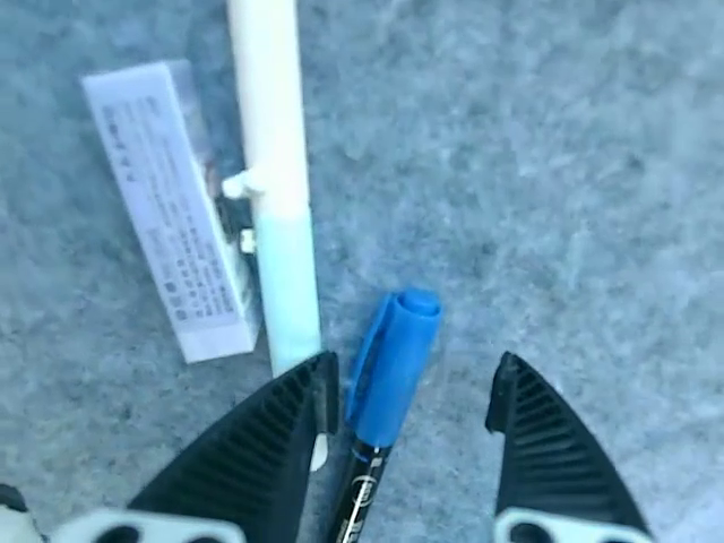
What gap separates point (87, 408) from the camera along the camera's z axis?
134 mm

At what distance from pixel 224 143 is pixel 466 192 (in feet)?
0.173

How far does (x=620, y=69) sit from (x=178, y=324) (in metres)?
0.104

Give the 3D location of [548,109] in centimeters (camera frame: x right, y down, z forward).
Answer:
(3.5, -3.3, 10.5)

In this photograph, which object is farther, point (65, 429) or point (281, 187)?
point (65, 429)

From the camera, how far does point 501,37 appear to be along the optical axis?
100 mm

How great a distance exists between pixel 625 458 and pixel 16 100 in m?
0.171

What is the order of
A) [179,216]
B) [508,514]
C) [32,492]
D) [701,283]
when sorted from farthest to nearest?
1. [32,492]
2. [701,283]
3. [179,216]
4. [508,514]

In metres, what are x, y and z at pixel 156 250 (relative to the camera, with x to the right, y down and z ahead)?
(-0.043, -0.004, 0.100)

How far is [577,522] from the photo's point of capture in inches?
2.98

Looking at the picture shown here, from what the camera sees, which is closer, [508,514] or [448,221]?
[508,514]

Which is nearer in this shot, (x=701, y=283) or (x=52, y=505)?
(x=701, y=283)

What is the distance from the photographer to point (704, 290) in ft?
0.396

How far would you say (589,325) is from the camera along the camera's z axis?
12.4 centimetres

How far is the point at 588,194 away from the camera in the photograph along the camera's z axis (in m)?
0.111

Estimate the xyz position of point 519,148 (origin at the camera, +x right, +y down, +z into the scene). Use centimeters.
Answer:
(3.1, -2.6, 10.8)

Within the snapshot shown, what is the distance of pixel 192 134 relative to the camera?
95 mm

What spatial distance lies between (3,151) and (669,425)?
0.173 m

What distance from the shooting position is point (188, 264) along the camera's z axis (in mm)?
102

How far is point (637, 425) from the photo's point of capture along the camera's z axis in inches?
5.40

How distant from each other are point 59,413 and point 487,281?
0.116 metres

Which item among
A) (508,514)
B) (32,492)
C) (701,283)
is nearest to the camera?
(508,514)
